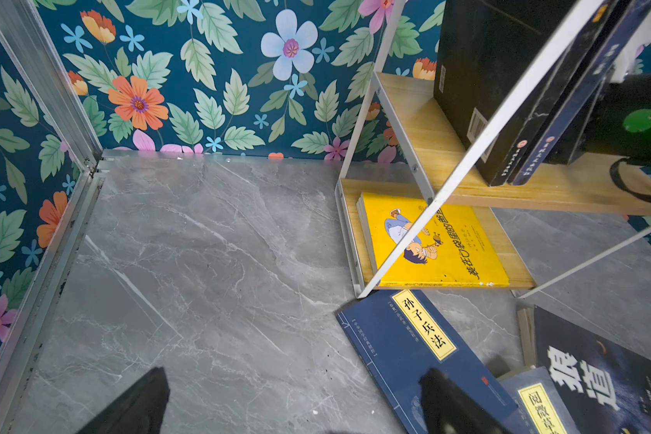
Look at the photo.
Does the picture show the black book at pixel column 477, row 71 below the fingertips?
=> No.
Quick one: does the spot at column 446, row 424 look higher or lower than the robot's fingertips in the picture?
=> Lower.
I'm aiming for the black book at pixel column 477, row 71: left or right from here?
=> Right.
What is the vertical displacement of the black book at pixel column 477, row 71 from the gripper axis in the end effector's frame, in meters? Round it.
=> 0.10 m up.
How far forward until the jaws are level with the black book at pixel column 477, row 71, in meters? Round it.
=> 0.19 m.
